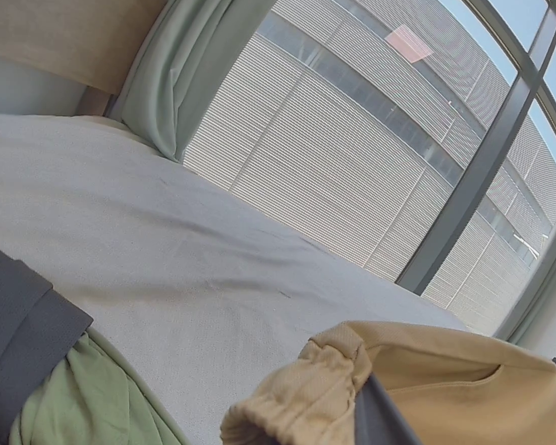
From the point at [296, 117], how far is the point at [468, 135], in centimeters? approximately 96.9 centimeters
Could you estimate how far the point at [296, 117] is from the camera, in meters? approximately 1.042 meters
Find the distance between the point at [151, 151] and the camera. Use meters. approximately 0.781 meters
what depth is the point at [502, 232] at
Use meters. approximately 1.234 meters
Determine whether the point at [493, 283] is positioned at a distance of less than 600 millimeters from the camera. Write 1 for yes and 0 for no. 0
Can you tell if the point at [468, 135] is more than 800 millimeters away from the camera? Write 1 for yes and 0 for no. 1
